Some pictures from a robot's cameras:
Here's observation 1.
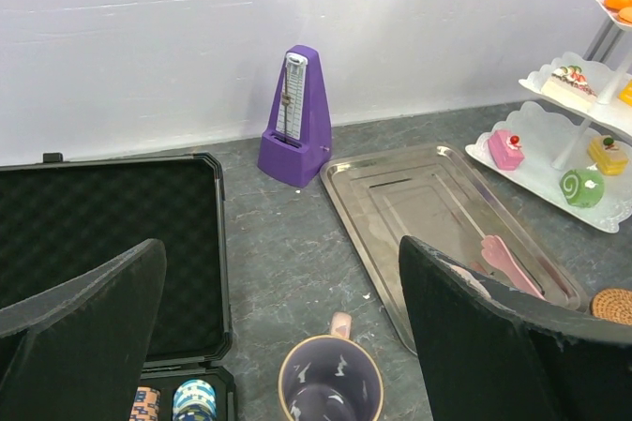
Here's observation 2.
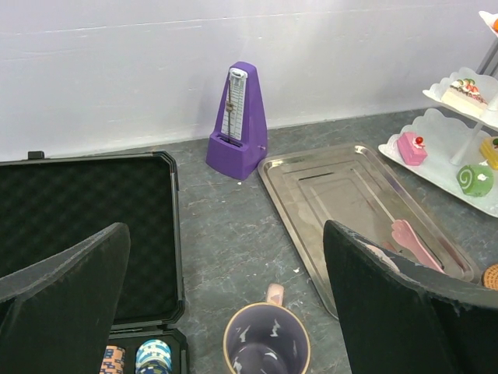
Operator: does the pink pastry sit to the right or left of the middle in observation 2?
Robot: Right.
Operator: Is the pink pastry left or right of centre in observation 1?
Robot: Right.
